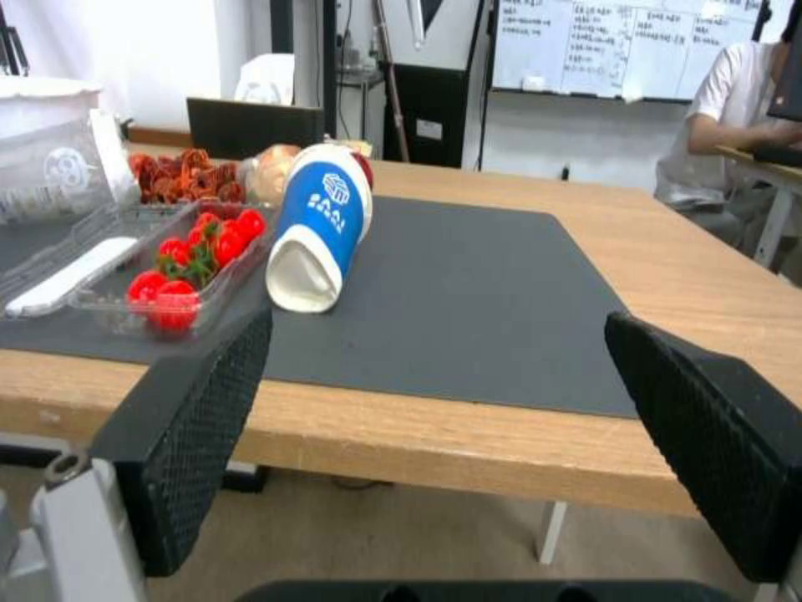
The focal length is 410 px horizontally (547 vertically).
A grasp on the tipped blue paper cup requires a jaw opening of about 7.9 centimetres.
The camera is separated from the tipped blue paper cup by 32.2 centimetres.
